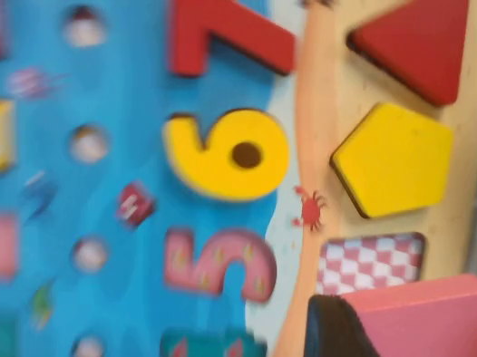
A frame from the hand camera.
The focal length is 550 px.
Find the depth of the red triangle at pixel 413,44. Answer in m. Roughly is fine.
about 0.16m

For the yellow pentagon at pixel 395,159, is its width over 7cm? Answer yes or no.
no

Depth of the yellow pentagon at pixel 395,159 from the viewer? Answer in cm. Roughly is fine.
about 17cm

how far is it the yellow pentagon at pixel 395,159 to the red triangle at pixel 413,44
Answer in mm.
about 33mm

